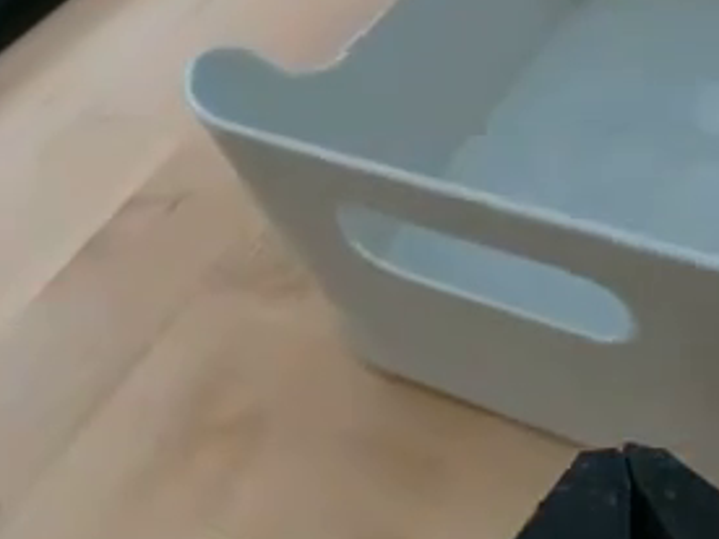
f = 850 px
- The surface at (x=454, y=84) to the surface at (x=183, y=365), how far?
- Approximately 10.9 centimetres.
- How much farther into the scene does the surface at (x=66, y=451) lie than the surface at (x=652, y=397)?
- Approximately 8.0 centimetres.
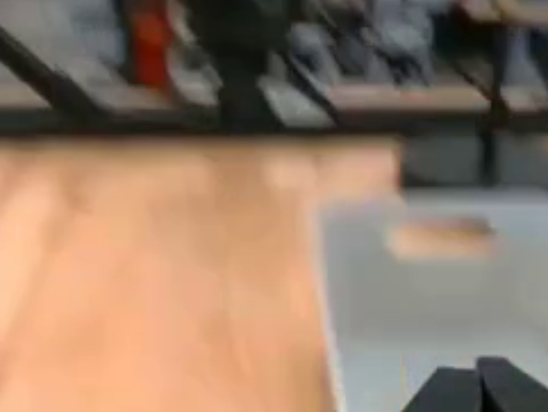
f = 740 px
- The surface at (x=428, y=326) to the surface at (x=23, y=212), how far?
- Approximately 32.4 centimetres.
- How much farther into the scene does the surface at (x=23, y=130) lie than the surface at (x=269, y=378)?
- Approximately 33.7 centimetres.
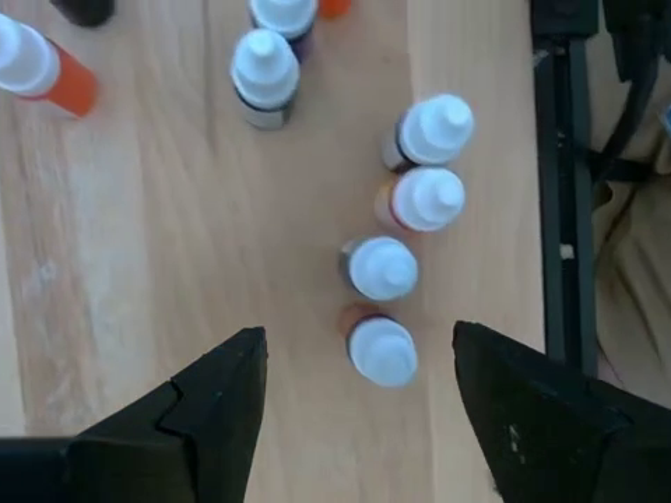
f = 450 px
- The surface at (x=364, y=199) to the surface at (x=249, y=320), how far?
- Approximately 5.7 centimetres.
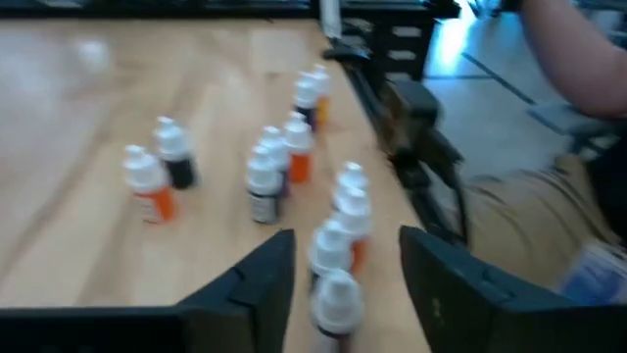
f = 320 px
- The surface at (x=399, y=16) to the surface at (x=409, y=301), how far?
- Approximately 59.8 centimetres.
